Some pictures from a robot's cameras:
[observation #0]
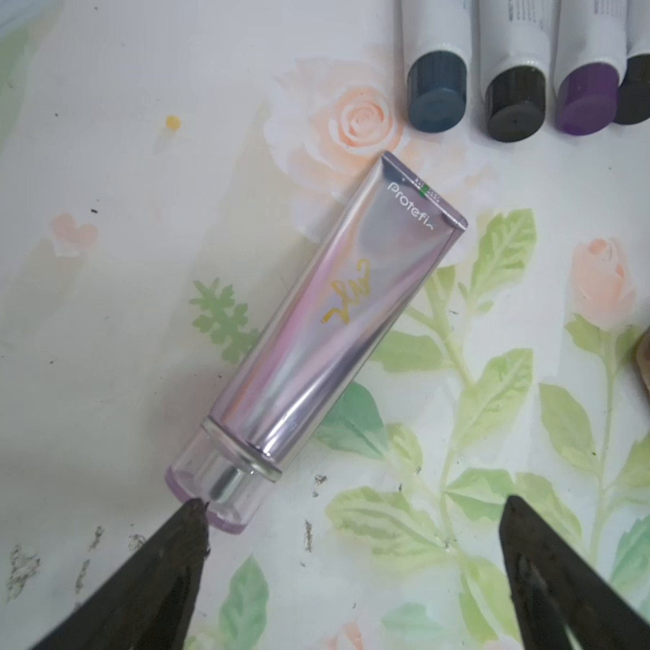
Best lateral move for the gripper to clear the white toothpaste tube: left.
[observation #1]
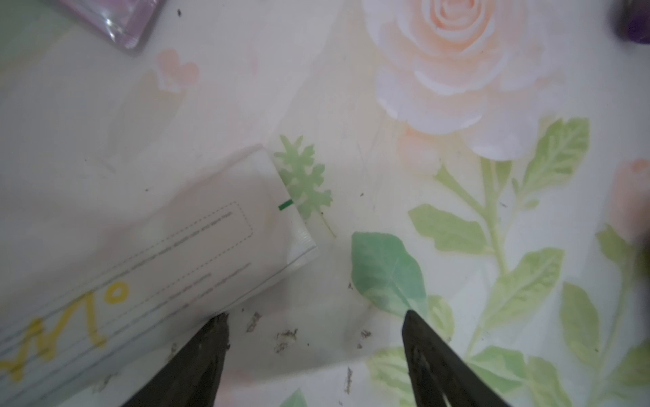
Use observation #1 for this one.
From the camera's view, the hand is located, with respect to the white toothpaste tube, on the right.
